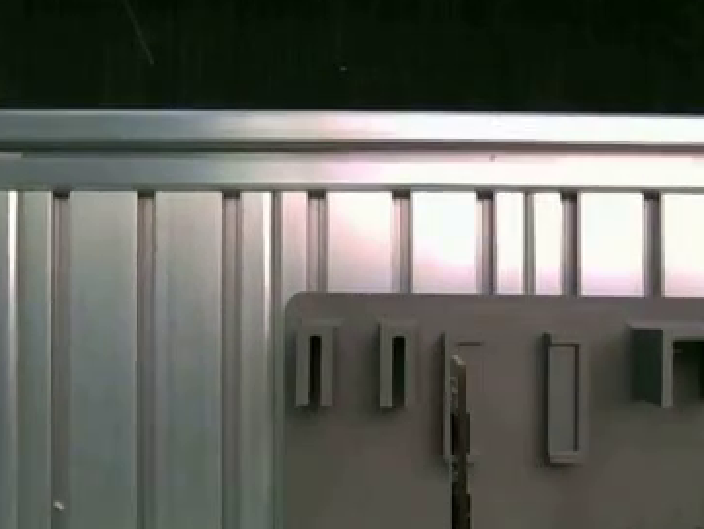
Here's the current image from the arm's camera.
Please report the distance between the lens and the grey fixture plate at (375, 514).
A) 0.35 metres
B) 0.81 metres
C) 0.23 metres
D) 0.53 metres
A) 0.35 metres

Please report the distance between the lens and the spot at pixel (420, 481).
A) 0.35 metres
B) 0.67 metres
A) 0.35 metres

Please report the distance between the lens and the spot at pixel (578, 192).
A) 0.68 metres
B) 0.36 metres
B) 0.36 metres

